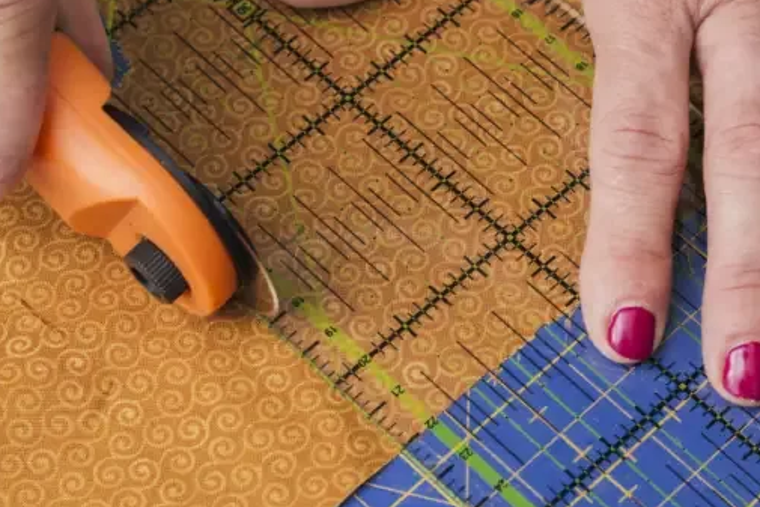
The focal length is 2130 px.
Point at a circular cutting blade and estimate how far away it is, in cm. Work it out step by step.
Position in the image: (217, 217)
Edges: (116, 106), (279, 309)
Size in pixels = √((279 - 116)² + (309 - 106)²) = 260 px
Real size ≈ 5.2 cm
Depth = focal length × real size / size in pixels = 2130 × 5.2 / 260 = 42.6 cm
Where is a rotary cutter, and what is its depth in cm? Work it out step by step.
Position in the image: (137, 196)
Edges: (48, 85), (264, 312)
Size in pixels = √((264 - 48)² + (312 - 85)²) = 313 px
Real size ≈ 6.1 cm
Depth = focal length × real size / size in pixels = 2130 × 6.1 / 313 = 41.5 cm
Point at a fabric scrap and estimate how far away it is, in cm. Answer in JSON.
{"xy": [118, 421], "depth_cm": 44.0}
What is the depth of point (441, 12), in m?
0.483
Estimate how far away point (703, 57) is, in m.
0.456
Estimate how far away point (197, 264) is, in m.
0.417
